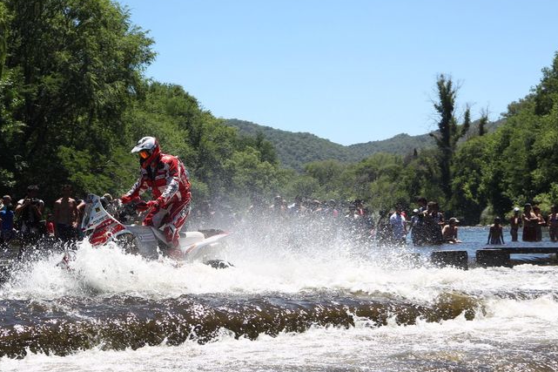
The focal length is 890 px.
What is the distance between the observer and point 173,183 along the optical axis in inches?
521

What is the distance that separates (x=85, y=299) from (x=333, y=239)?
50.9 ft

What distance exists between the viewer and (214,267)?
1365 centimetres

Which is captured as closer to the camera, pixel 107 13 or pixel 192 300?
pixel 192 300

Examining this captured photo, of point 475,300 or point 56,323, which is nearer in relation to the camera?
point 56,323

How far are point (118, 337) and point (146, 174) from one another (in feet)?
14.6

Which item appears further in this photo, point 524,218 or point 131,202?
point 524,218

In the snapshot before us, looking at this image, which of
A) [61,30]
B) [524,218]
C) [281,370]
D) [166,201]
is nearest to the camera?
[281,370]

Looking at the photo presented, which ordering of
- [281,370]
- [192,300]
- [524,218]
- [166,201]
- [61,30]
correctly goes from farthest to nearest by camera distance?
[61,30], [524,218], [166,201], [192,300], [281,370]

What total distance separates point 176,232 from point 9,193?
2958 centimetres

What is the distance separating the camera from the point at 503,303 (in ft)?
41.3

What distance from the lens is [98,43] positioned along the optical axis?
46509 millimetres

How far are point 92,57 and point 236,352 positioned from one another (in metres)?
37.7

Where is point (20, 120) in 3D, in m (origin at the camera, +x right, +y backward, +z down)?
(-13.05, -44.69, -3.30)

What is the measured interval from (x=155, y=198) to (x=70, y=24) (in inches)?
1359

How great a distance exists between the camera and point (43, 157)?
1783 inches

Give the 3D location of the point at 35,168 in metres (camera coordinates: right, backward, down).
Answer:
(-12.14, -44.13, -0.87)

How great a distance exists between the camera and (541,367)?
8.73 m

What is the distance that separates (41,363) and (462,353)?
433 centimetres

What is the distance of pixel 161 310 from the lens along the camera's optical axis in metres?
10.4

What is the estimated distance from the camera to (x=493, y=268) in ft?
60.1

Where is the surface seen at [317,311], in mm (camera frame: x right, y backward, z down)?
(477, -11071, 1562)

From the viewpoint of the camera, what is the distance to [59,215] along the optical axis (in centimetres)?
1924
